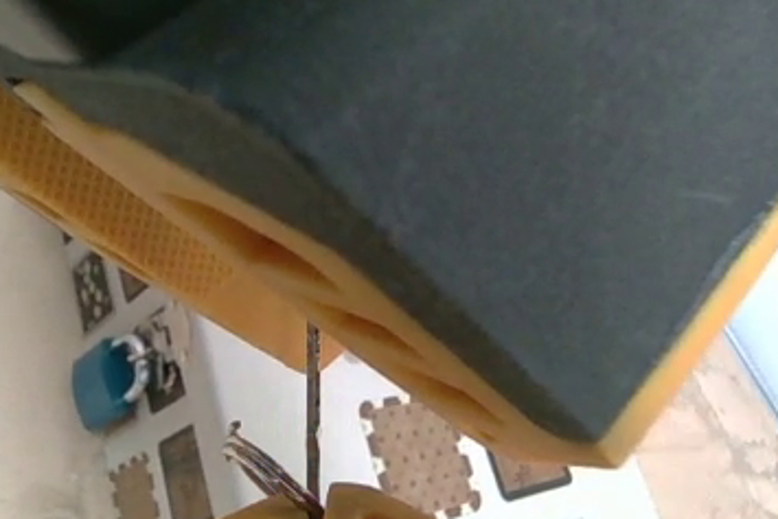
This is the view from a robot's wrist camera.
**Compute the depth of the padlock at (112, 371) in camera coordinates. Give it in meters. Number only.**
0.275

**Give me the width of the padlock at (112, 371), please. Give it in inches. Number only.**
0.9

